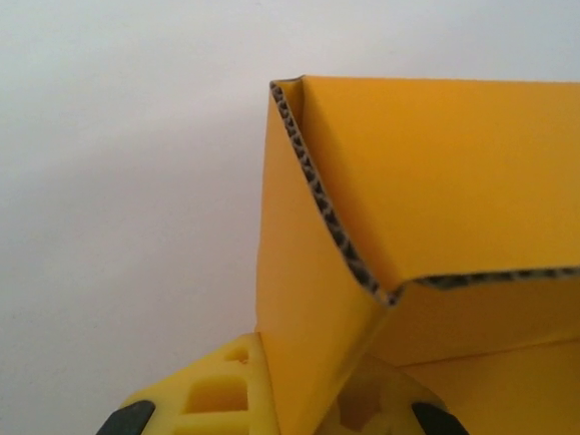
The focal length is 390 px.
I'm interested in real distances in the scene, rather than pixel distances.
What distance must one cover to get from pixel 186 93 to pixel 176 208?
59 mm

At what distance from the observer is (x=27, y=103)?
0.520 feet

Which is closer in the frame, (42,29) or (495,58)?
(42,29)

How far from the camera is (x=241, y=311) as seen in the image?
134 mm

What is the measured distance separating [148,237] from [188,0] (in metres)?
0.137

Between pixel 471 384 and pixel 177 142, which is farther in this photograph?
pixel 177 142

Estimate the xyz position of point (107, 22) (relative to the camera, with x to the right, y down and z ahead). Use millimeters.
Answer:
(-89, -95, 188)

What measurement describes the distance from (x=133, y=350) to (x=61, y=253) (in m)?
0.043

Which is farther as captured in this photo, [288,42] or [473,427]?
[288,42]

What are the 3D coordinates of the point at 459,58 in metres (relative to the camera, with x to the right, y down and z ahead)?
(0.094, -0.088, 0.219)

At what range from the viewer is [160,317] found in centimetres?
12.9

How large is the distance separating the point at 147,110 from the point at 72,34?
0.059m

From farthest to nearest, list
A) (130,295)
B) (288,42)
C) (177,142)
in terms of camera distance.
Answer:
(288,42), (177,142), (130,295)

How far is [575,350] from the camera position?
0.155 meters

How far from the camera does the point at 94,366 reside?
4.69 inches

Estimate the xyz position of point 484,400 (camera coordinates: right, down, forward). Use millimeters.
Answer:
(68, 64, 138)

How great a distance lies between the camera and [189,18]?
0.198m

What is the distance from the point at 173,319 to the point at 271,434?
3.00 inches

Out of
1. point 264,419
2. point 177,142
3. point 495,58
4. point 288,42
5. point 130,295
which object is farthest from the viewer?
point 495,58

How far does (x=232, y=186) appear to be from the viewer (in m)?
0.156

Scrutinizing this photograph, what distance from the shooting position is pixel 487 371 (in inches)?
5.68

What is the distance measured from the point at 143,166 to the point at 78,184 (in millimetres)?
25

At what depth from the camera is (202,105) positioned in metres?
0.173
